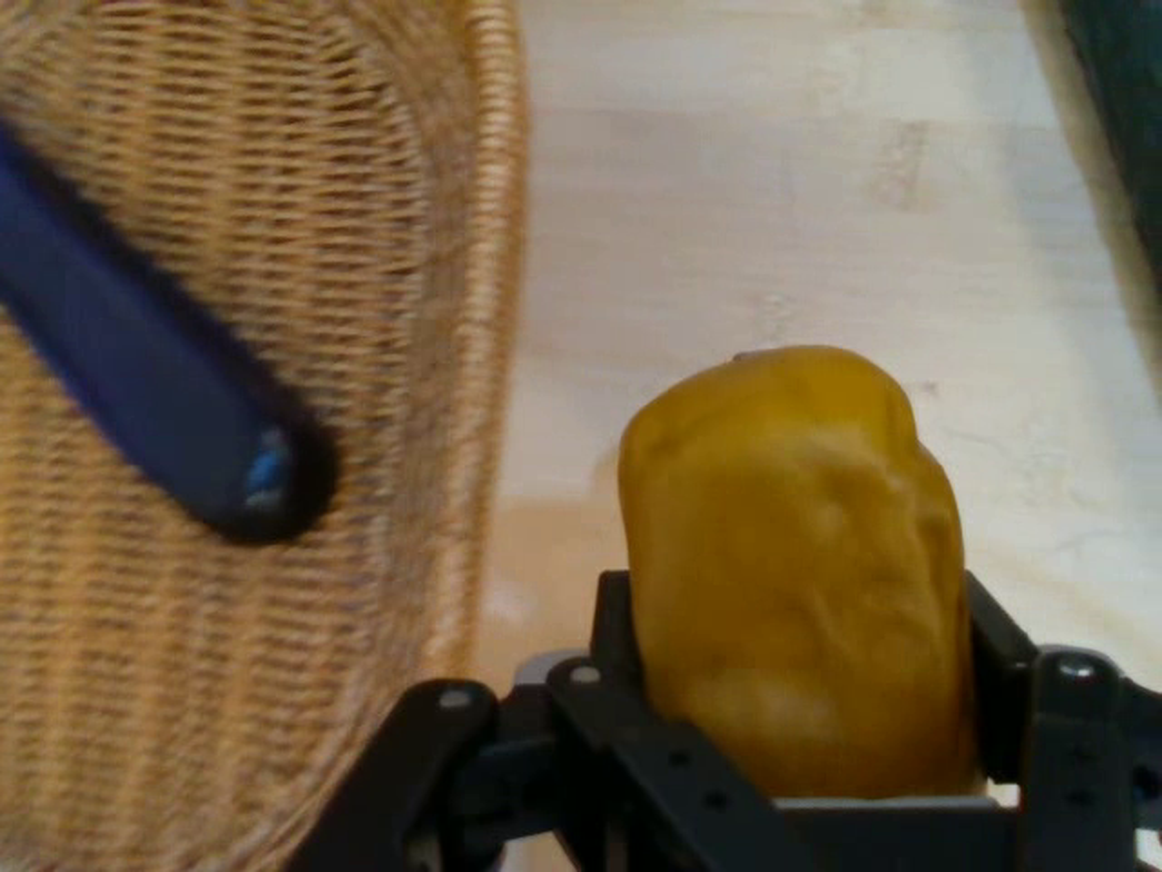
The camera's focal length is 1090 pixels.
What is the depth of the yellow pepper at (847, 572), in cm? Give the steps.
Actual size ≈ 4.6 cm
Edges: (633, 594), (963, 561)
Size in the image = √((963 − 633)² + (594 − 561)²) = 332 px
Distance from the camera = focal length × actual size / size in the image = 1090 × 4.6 / 332 = 15.1 cm
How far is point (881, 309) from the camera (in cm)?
30.2
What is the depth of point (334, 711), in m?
0.310
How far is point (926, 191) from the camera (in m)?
0.302
